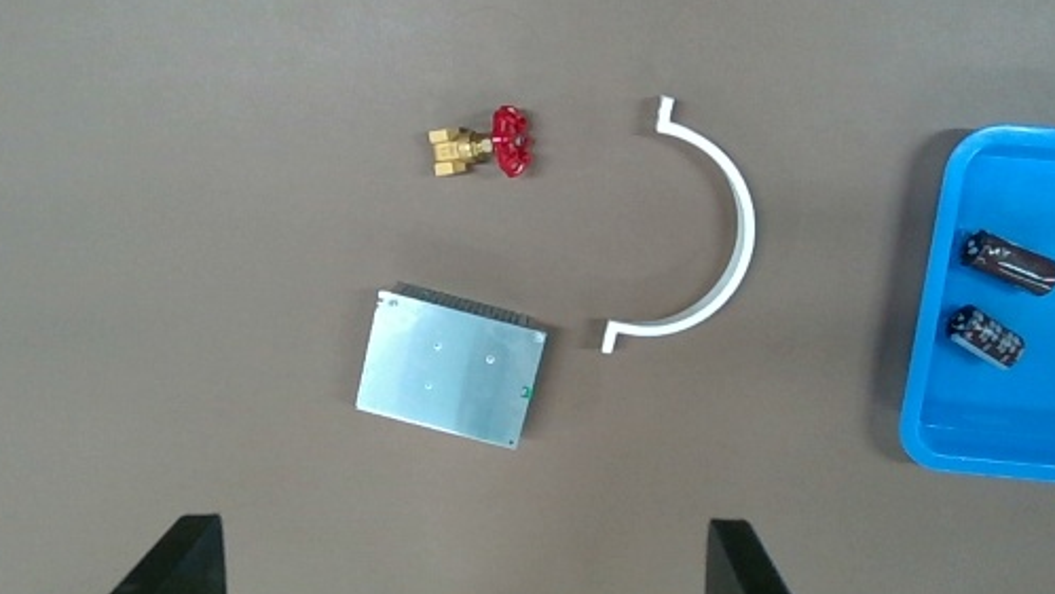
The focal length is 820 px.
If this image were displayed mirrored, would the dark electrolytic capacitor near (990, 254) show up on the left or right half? left
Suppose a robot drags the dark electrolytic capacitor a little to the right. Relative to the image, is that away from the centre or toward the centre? away from the centre
